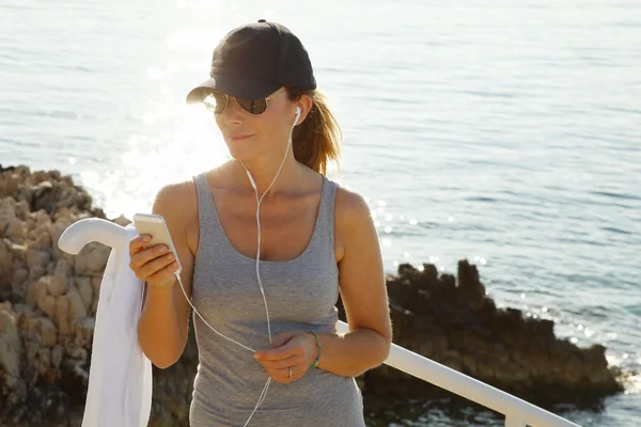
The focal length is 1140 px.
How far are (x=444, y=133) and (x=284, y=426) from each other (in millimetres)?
24171

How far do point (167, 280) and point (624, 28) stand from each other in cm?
4459

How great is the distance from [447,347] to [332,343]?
384 inches

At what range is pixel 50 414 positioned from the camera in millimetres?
7660

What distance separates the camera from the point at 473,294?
12.6m

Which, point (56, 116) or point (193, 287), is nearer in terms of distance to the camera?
point (193, 287)

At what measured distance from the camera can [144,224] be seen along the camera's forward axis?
95.0 inches

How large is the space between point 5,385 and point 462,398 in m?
6.58

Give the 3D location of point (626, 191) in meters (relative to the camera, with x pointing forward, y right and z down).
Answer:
(23.31, 6.25, -0.45)

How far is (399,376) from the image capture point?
39.6 feet

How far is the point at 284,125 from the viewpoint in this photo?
9.62ft

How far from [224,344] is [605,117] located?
27.6m

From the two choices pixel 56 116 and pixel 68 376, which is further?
pixel 56 116

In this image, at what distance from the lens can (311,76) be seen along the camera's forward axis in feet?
9.53

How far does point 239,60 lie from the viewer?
9.08 feet

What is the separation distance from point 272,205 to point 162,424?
5230 millimetres

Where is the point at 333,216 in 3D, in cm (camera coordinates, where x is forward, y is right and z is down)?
(299, 3, 1)

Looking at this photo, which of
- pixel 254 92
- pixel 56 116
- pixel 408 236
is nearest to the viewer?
pixel 254 92

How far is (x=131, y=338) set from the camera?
250 centimetres

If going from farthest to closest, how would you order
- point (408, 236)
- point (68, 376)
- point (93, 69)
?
1. point (93, 69)
2. point (408, 236)
3. point (68, 376)

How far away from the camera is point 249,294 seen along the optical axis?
2820 millimetres

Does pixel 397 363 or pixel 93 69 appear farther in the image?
pixel 93 69

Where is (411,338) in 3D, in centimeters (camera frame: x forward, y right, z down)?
(1219, 97, 134)
